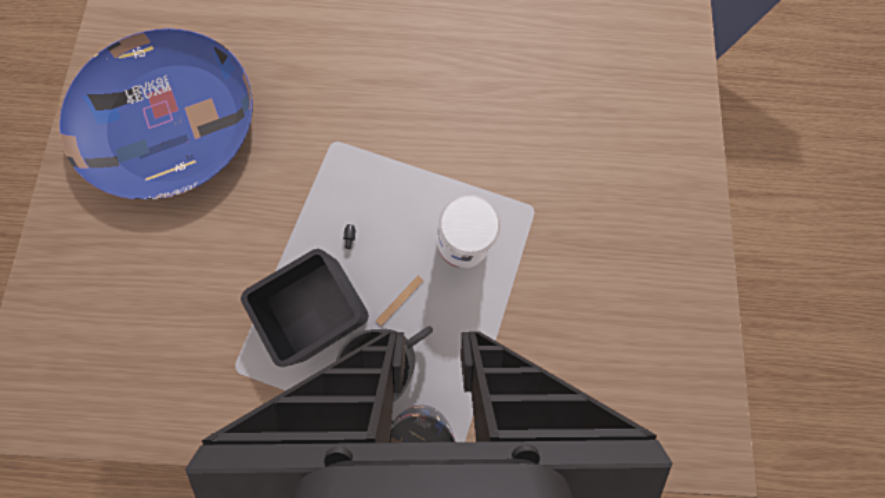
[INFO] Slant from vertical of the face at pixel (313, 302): 90 deg
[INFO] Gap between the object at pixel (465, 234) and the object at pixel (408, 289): 41 millimetres
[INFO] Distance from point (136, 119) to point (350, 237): 381 millimetres
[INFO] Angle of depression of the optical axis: 79 deg
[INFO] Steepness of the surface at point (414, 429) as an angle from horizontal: 0 deg
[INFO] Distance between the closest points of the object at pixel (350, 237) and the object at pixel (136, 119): 184 millimetres
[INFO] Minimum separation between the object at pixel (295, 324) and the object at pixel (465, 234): 127 millimetres
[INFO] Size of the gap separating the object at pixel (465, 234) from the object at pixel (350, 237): 117 millimetres
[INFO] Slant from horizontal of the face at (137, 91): 0 deg
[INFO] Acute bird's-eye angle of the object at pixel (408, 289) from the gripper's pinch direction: 47 deg
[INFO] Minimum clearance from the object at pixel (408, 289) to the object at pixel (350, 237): 95 millimetres
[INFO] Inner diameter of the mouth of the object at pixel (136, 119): 265 millimetres
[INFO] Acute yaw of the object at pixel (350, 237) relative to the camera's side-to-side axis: 87 deg
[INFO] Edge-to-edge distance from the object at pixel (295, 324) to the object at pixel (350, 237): 19 millimetres
